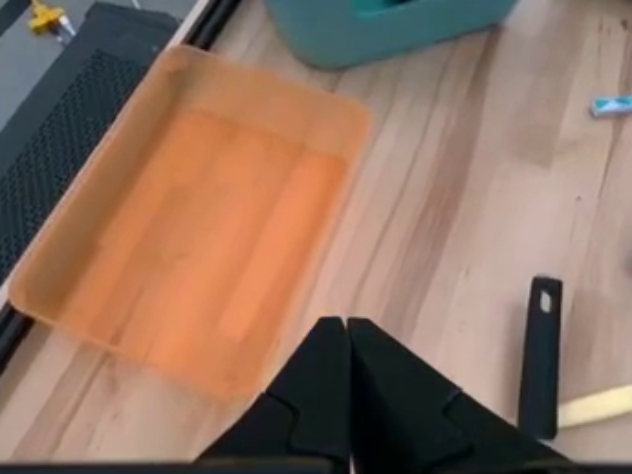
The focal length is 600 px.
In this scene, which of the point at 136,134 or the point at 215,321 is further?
the point at 136,134

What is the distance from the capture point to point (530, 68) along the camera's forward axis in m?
0.59

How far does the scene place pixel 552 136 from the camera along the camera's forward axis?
0.56 metres

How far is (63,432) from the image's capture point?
16.41 inches

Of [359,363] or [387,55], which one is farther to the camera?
[387,55]

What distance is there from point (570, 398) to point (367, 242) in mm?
195

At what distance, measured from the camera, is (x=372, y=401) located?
7.9cm

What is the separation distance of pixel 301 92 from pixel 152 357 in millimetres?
248

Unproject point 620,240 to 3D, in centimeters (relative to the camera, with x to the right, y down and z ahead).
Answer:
(25.7, 0.3, 51.1)

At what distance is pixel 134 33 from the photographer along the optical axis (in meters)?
0.81

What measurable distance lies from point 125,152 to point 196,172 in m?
0.06

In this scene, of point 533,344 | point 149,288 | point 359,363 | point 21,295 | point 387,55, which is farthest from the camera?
point 387,55

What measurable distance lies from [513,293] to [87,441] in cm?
34.6

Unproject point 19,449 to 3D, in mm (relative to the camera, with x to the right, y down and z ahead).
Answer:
(-212, 152, 410)

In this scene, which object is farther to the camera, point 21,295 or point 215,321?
point 215,321

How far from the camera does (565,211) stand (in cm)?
52.1

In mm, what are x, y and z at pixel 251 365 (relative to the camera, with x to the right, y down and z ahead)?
(-49, 97, 446)

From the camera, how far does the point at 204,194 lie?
0.51m

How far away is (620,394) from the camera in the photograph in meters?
0.44

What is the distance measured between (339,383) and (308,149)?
47.0 cm

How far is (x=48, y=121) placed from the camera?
29.02 inches

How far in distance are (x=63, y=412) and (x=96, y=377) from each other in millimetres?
33

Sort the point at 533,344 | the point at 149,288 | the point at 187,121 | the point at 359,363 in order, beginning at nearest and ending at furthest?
the point at 359,363, the point at 533,344, the point at 149,288, the point at 187,121
